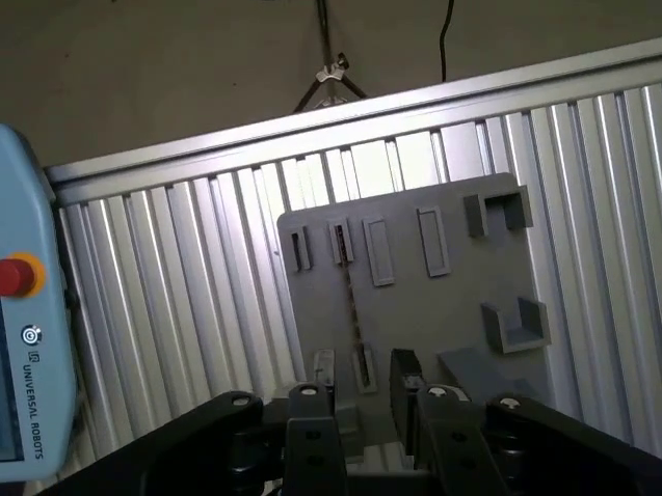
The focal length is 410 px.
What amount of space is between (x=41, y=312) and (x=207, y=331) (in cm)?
13.1

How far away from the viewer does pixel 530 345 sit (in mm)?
318

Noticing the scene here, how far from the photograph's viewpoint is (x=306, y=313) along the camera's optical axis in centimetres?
35.3

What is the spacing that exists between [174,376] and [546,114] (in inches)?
15.69

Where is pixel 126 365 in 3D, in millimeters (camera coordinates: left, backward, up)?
(186, -369, -107)

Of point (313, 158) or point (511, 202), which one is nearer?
point (511, 202)

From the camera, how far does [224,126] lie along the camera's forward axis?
1124mm

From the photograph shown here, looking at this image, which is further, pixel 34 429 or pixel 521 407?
pixel 34 429

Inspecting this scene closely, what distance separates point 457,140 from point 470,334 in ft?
0.548

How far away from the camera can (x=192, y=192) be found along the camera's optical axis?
1.193 ft

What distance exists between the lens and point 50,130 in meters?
1.146

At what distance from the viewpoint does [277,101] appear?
1111 millimetres

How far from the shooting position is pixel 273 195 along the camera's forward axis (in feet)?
1.179

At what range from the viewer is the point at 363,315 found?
1.156 feet

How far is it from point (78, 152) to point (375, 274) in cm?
112.8

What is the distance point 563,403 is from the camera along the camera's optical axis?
1.175 ft

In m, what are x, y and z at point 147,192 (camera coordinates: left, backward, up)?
(0.163, -0.364, 0.049)

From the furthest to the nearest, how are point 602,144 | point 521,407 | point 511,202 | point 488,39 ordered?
point 488,39
point 602,144
point 511,202
point 521,407

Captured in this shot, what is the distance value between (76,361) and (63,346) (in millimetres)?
48

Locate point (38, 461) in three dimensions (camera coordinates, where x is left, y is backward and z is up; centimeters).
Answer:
(24.1, -33.3, -17.6)

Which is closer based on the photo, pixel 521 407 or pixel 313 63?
pixel 521 407

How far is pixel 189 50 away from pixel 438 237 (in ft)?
3.475

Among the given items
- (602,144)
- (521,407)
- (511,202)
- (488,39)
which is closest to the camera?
(521,407)
